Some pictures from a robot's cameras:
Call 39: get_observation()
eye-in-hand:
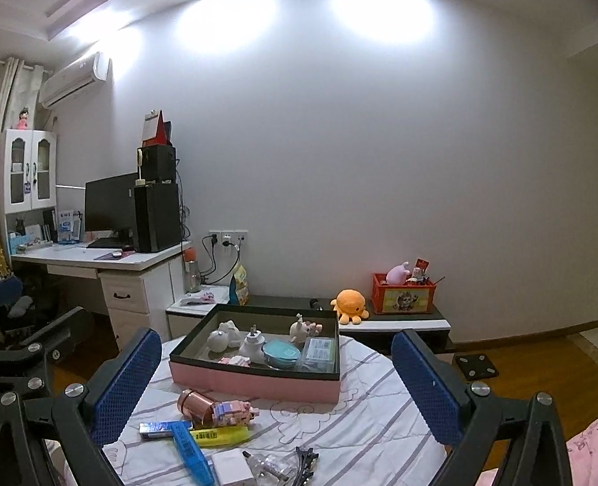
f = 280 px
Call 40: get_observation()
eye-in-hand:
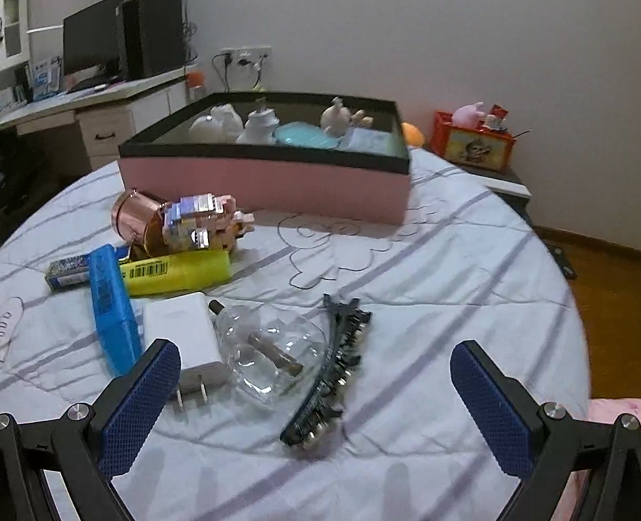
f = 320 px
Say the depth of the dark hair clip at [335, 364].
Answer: 15.0 centimetres
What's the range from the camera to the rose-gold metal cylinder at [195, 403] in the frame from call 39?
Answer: 30.8 centimetres
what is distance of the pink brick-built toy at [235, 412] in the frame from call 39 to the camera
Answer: 29.7 centimetres
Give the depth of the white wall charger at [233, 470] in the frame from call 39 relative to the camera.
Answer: 22.2 centimetres
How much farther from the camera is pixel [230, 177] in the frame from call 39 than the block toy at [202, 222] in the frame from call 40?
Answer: 132.4 centimetres
